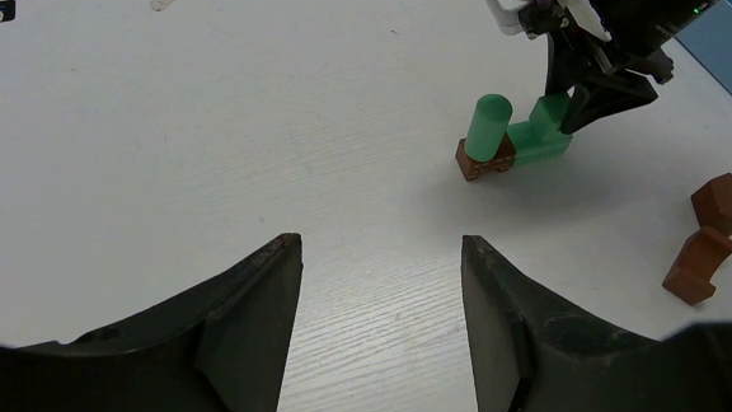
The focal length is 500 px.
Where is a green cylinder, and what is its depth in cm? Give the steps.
Location: (492, 111)
Endpoints: (472, 122), (503, 133)
Size in pixels = √((503 - 472)² + (133 - 122)²) = 33 px
Physical size ≈ 2.7 cm
Distance = focal length × physical size / size in pixels = 500 × 2.7 / 33 = 40.9 cm
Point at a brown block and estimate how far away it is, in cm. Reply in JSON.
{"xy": [718, 204], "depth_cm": 43.2}
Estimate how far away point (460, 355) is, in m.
0.391
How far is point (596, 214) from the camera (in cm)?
45.8
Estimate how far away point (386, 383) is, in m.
0.378
